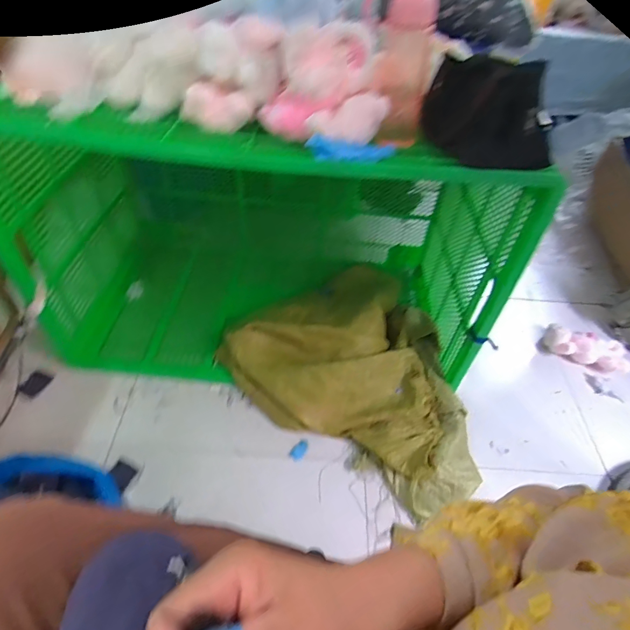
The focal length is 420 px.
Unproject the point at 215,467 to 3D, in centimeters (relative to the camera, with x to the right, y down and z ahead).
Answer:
(-24.0, 36.6, 101.6)

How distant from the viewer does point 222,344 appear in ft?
3.901

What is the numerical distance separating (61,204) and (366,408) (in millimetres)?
920

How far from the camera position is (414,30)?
0.658 m

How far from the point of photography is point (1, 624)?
309 millimetres

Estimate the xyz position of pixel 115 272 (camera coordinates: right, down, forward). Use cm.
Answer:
(-61.5, -13.0, 130.1)

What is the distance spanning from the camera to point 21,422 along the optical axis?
1045mm

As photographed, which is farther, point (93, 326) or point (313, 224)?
point (313, 224)

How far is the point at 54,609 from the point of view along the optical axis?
1.039ft

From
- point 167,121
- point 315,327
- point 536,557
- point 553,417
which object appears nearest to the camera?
point 536,557

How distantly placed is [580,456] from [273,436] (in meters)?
0.777

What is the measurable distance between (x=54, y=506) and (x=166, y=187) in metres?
1.244

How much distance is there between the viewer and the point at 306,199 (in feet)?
4.820

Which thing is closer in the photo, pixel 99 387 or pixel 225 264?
pixel 99 387

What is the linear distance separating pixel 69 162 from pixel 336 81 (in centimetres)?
72.7

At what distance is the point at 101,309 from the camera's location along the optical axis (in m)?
1.237

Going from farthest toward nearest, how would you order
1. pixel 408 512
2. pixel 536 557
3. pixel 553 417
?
pixel 553 417 > pixel 408 512 > pixel 536 557

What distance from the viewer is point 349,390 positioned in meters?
1.043

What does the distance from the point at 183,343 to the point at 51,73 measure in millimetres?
689

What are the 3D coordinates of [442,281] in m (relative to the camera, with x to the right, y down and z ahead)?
(0.368, -0.097, 1.216)

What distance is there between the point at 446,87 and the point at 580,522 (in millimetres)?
722

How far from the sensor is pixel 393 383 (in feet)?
3.480

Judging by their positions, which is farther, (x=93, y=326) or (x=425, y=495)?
(x=93, y=326)
